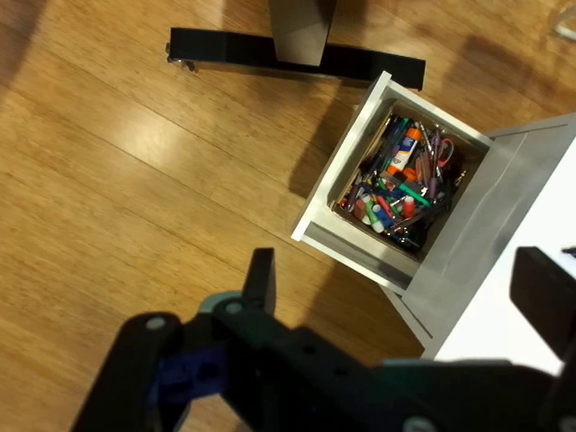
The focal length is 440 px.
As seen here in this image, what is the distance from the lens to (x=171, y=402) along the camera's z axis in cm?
11.3

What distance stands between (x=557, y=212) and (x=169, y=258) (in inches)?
38.15

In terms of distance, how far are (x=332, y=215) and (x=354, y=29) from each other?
24.75 inches

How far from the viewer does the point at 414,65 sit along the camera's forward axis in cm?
108.2

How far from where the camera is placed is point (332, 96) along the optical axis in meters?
1.173

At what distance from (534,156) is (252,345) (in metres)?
0.593

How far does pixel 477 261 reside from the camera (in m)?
0.561

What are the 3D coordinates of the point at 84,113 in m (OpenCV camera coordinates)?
(-0.527, -0.267, 1.173)

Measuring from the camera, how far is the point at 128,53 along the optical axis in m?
1.157

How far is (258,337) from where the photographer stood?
0.102m

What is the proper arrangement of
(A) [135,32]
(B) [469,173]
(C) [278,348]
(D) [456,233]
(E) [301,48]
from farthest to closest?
(A) [135,32] > (E) [301,48] > (B) [469,173] > (D) [456,233] > (C) [278,348]

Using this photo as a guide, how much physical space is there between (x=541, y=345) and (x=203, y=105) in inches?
37.64

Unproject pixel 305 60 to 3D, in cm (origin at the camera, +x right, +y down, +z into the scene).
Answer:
(3.8, -33.0, 93.3)

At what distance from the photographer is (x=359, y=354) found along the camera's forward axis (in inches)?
49.16

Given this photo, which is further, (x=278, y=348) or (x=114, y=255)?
(x=114, y=255)

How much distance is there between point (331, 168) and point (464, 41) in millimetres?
710

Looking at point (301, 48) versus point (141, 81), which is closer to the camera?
point (301, 48)

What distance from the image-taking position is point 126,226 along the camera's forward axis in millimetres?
1207

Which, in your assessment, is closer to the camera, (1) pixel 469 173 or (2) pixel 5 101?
(1) pixel 469 173

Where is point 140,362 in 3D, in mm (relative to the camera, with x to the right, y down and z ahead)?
(-32, 32, 97)

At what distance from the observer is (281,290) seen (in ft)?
4.034

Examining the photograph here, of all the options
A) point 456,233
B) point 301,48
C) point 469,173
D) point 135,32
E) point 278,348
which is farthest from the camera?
point 135,32

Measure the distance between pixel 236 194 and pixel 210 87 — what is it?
0.942ft
